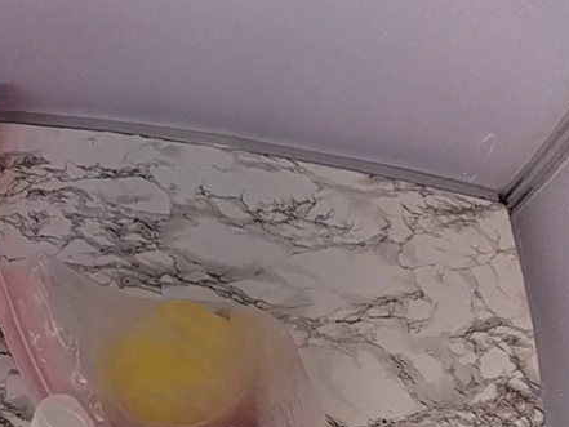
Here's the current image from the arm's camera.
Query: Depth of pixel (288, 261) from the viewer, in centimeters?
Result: The depth of pixel (288, 261) is 51.2 centimeters.
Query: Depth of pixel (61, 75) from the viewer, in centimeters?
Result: The depth of pixel (61, 75) is 53.9 centimeters.
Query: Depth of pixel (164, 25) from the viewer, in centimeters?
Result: The depth of pixel (164, 25) is 48.6 centimeters.
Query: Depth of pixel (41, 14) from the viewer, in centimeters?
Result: The depth of pixel (41, 14) is 46.1 centimeters.
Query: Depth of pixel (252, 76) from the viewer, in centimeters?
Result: The depth of pixel (252, 76) is 54.7 centimeters.
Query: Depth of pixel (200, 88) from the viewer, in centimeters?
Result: The depth of pixel (200, 88) is 56.3 centimeters.
